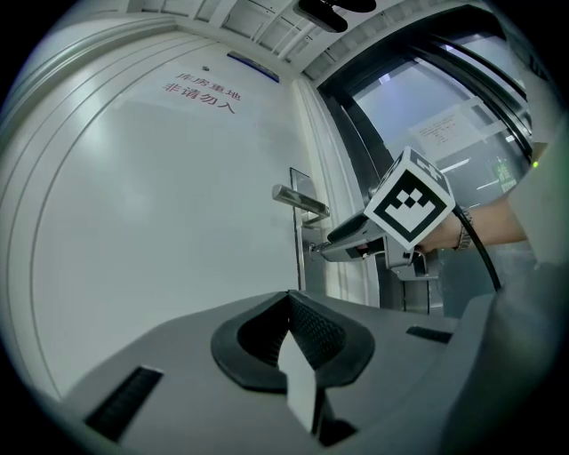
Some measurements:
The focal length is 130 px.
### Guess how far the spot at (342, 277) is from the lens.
27.9 centimeters

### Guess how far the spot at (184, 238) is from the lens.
14.4 centimeters

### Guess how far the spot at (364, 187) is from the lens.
53.4 centimeters

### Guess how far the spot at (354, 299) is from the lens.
27.1 centimeters

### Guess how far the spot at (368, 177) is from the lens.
53.6 centimeters

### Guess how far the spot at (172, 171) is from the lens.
14.8 centimeters

